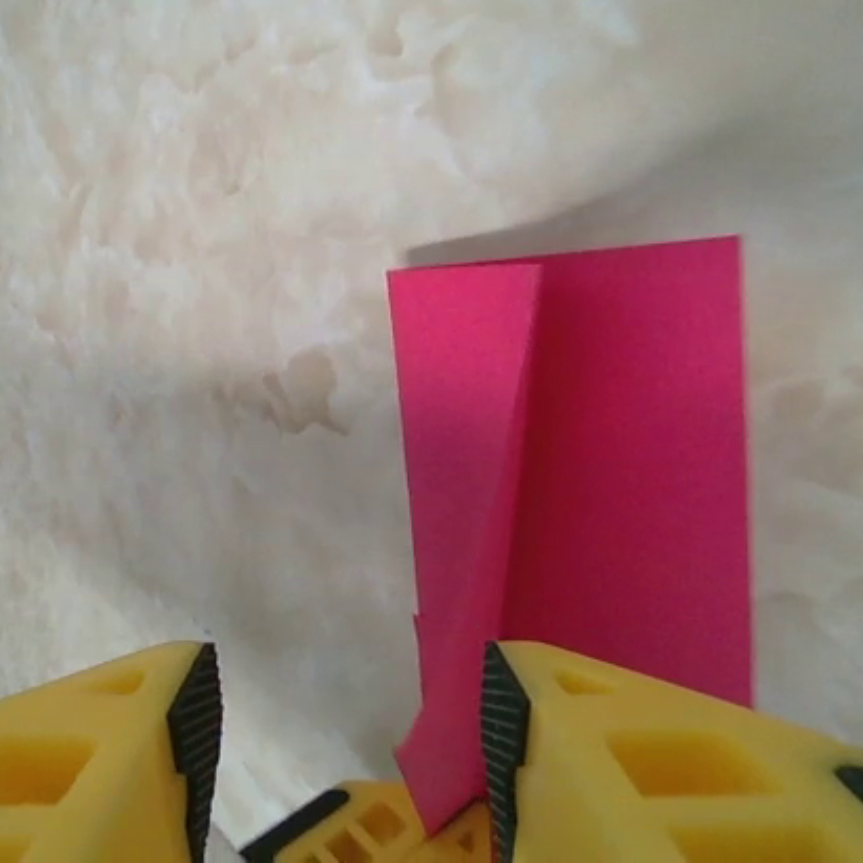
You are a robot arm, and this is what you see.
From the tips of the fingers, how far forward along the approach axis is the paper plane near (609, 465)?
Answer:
3in
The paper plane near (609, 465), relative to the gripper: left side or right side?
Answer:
Right
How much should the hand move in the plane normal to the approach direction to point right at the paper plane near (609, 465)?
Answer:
Right: 2in and down: 1in
